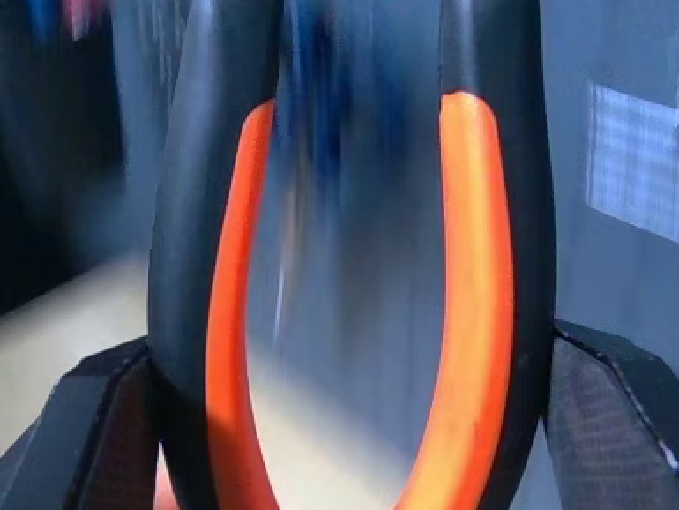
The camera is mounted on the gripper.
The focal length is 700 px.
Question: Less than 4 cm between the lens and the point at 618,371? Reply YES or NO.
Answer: NO.

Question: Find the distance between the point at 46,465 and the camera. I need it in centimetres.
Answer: 6.5 cm.

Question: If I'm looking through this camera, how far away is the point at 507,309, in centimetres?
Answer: 8.8 cm.

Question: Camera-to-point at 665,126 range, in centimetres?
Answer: 20.5 cm.

